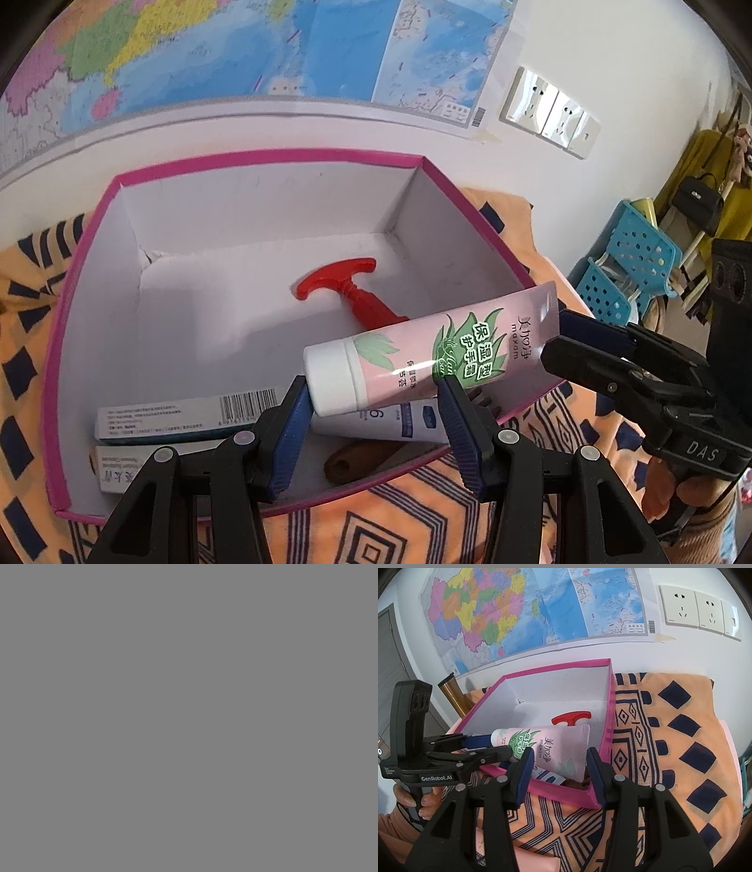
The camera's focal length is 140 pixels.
1. Nearer to camera: the box seen at (608, 718), or the brass post seen at (452, 694)?
The box
2. What's the depth to the map seen at (530, 610)? No need to be exact. Don't use digits.
Twenty-seven centimetres
3. The surface at (570, 709) or the surface at (602, 715): which one is nearer the camera?
The surface at (602, 715)
